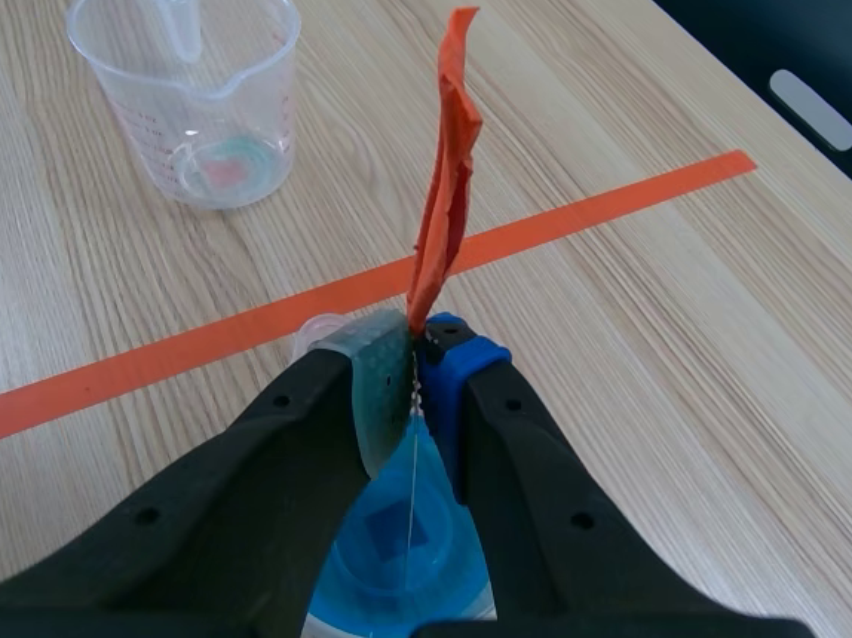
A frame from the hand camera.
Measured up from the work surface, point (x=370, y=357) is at 15.3 cm.
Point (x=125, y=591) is 18.6 cm above the work surface.
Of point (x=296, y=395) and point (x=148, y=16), point (x=296, y=395) is higher.
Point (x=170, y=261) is 0.0 cm above the work surface.
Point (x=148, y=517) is 17.8 cm above the work surface.
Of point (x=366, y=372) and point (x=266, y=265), point (x=366, y=372) is higher.
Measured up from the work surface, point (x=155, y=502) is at 17.7 cm.
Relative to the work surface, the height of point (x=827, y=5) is 3.8 cm.
